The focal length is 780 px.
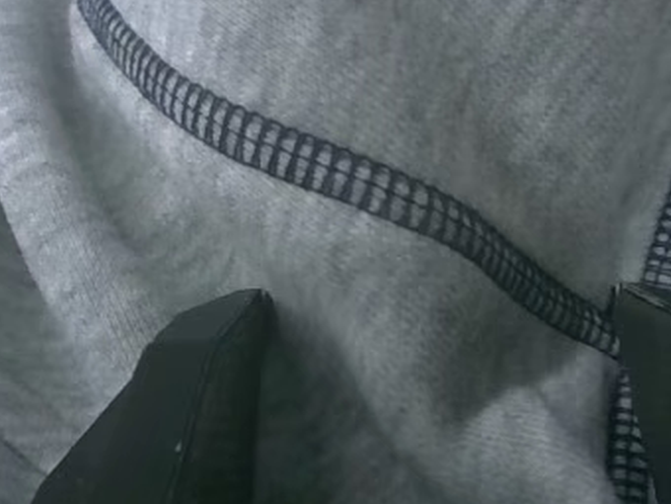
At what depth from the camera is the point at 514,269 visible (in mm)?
96

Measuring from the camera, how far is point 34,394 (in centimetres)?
9.4

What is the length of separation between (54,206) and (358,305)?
0.040m

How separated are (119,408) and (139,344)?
0.058 feet

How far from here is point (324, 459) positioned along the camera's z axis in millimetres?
96

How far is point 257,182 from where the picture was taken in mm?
93

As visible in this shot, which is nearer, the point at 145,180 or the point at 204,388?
the point at 204,388

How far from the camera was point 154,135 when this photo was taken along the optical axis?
9.9 cm

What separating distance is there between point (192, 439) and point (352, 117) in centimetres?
4.1

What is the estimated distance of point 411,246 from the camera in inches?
3.54

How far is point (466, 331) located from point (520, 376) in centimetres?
1.0

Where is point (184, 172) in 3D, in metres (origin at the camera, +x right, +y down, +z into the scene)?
(-0.019, -0.010, 0.097)

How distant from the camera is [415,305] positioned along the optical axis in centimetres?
9.1

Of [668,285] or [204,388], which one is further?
[668,285]

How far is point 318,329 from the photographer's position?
0.307 feet

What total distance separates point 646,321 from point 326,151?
41 mm

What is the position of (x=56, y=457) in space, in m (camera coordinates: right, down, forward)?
(-0.033, 0.024, 0.092)

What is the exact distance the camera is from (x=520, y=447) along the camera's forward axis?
9.3cm

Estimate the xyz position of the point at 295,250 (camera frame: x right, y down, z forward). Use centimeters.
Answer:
(-0.5, 0.0, 9.3)

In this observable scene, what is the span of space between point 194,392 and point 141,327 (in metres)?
0.022
